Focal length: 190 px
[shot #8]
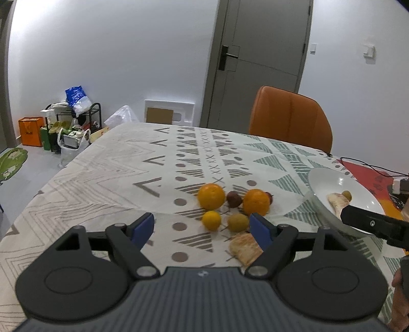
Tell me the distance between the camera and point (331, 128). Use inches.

Its depth is about 45.1 inches.

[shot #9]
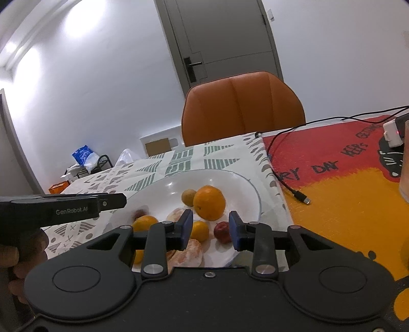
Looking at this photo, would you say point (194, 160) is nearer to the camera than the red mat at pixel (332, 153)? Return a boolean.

False

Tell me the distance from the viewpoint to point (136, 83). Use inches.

Its depth is about 61.3 inches.

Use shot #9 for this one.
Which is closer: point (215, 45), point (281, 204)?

Going with point (281, 204).

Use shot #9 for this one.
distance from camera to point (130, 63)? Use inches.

Point (130, 63) sits about 57.6 inches away.

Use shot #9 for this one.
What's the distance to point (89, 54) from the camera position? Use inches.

It's 54.5 inches away.

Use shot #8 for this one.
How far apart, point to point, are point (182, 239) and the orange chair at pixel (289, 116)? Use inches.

My estimate is 32.1 inches.

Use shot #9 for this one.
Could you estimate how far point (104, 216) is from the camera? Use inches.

Its depth is about 12.5 inches.

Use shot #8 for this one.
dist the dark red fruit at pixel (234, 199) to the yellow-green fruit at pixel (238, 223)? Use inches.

approx 1.9 inches

